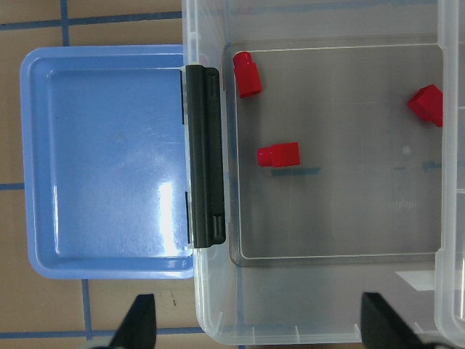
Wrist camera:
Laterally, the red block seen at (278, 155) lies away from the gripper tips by 5 centimetres right.
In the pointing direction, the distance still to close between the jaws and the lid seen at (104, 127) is 36 centimetres.
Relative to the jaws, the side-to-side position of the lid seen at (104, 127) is 21 centimetres left.
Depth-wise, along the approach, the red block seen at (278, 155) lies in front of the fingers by 31 centimetres.
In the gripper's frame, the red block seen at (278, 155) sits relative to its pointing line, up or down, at 5 centimetres up.
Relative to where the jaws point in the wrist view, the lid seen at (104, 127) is 9 centimetres up.
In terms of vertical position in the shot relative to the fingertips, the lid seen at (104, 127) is further up.
